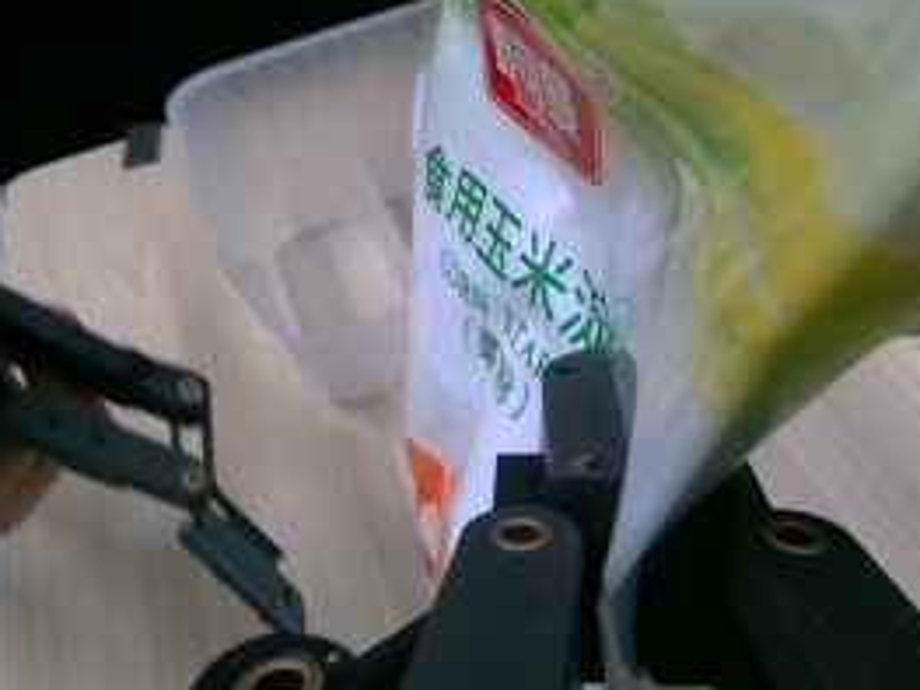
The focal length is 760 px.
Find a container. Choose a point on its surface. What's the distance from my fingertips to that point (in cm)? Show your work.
Where the fingertips would meet: at (597, 398), depth ~ 11.2 cm
Container: at (288, 117), depth ~ 36.4 cm
Forward = object depth - fingertip depth = 36.4 - 11.2 = 25.2 cm
Right of the fingertips ~ -12.8 cm
Down from the fingertips ~ -12.0 cm
Distance = sqrt(forward**2 + right**2 + down**2) = sqrt(25.2**2 + (-12.8)**2 + (-12.0)**2) = 30.7 cm
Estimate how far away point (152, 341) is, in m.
0.36
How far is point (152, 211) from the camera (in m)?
0.43
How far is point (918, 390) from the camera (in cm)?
30.4
